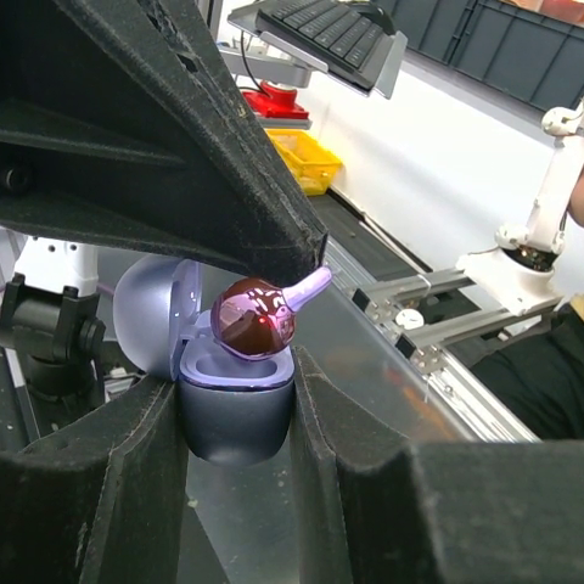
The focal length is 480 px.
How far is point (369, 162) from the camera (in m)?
2.744
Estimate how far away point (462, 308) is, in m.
0.861
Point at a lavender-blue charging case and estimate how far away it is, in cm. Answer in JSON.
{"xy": [235, 400], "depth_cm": 10.2}
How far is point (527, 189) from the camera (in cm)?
204.7
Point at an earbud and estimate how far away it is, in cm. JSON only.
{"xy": [253, 315], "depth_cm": 9.8}
